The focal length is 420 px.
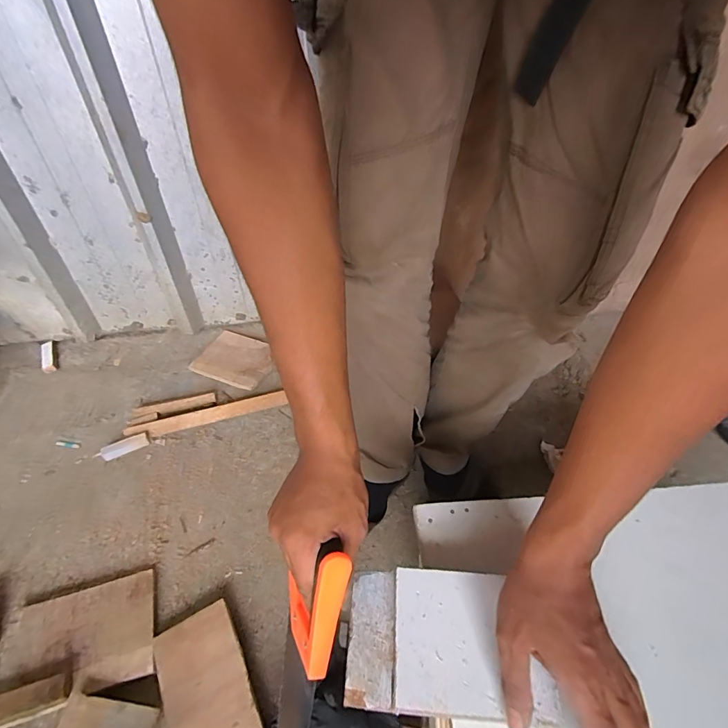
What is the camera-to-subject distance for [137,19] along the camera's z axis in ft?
2.153

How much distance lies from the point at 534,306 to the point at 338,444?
0.760 feet

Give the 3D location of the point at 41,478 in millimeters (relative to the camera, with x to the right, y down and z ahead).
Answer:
(-607, 217, 762)

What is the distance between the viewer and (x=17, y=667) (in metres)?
0.536

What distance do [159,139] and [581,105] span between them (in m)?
0.721

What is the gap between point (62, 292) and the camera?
901 millimetres

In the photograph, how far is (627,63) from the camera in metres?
0.318

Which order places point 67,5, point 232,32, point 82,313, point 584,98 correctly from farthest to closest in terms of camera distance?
point 82,313
point 67,5
point 584,98
point 232,32

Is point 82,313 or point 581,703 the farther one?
point 82,313

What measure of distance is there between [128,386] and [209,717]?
0.672 meters

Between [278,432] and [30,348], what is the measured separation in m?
0.679

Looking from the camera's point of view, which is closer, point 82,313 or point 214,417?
point 214,417

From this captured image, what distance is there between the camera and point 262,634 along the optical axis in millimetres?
578

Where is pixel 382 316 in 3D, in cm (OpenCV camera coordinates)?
(2.1, -5.5, 49.5)

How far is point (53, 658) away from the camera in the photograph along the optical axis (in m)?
0.545

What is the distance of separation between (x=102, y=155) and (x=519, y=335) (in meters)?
0.794

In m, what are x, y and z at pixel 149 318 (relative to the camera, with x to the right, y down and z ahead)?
(-0.524, -0.110, 1.010)

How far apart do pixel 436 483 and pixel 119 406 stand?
27.09 inches

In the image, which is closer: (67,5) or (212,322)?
(67,5)

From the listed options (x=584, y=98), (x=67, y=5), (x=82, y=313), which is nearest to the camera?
(x=584, y=98)

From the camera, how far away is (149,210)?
818mm

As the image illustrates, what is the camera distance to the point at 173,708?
1.660ft

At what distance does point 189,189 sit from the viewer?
82.8cm
